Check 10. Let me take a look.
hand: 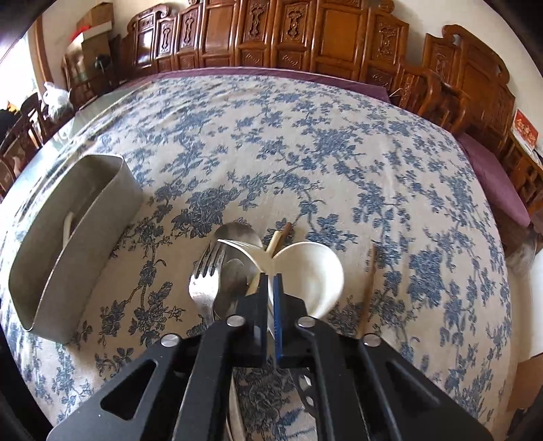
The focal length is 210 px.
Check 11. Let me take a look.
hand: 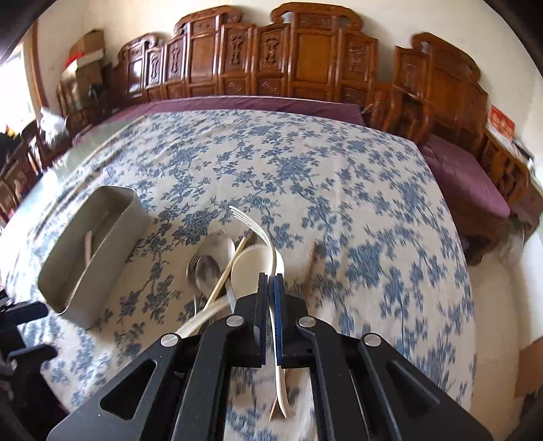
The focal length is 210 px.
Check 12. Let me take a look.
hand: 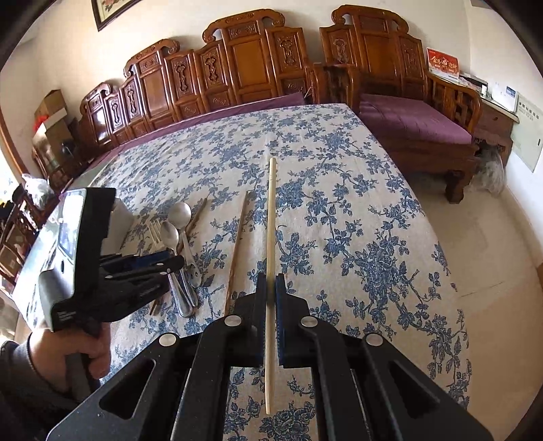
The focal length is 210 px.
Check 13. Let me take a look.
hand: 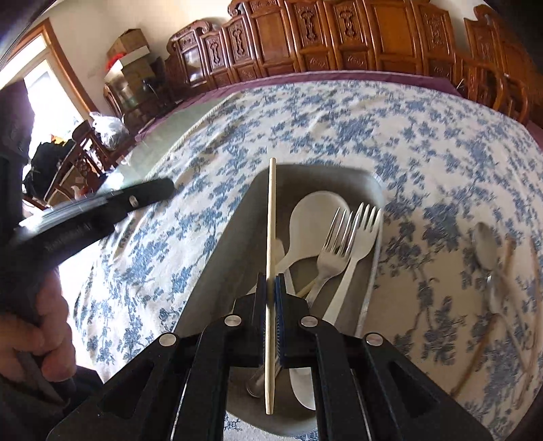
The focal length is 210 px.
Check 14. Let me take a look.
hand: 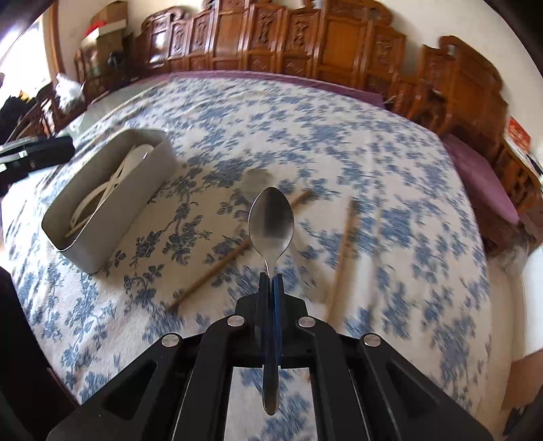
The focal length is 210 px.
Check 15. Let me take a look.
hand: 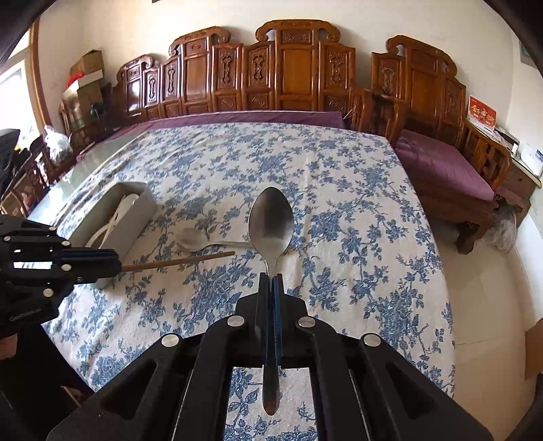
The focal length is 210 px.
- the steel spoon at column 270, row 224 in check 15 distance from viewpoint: 5.4in
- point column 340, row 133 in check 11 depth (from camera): 18.4in
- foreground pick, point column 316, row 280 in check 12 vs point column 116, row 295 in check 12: point column 116, row 295 in check 12
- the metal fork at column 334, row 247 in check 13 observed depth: 6.9in
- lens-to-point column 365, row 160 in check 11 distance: 15.3in
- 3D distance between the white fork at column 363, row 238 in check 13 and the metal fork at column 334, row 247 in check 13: 1.1in
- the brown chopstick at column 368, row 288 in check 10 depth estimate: 6.1in
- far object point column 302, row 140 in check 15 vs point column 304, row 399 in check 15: point column 302, row 140 in check 15
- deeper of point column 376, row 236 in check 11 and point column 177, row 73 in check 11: point column 177, row 73 in check 11
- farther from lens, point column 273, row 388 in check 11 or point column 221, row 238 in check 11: point column 221, row 238 in check 11
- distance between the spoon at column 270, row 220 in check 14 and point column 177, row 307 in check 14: 4.6in
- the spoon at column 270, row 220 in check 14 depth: 5.4in
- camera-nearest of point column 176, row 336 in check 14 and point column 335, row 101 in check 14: point column 176, row 336 in check 14
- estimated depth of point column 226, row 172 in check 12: 15.6in
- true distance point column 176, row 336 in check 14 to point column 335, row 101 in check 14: 23.0in
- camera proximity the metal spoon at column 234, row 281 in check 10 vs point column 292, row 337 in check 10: point column 292, row 337 in check 10
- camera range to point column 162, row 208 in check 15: 14.3in
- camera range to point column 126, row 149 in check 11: 18.0in
